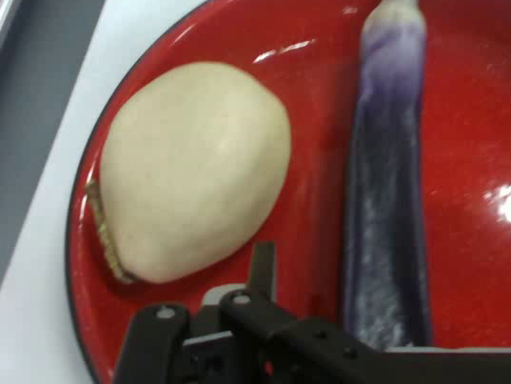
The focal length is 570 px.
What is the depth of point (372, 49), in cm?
24.6
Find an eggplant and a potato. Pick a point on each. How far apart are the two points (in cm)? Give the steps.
Eggplant: at (385, 165), depth ≈ 22.6 cm
Potato: at (191, 169), depth ≈ 20.8 cm
Gap in the image plane ≈ 7.3 cm
Depth gap = 22.6 − 20.8 = 1.8 cm
Straight-line distance = √(gap in the image plane² + depth gap²) = √(7.3² + 1.8²) = 7.5 cm
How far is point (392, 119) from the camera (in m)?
0.23
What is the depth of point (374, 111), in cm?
23.6
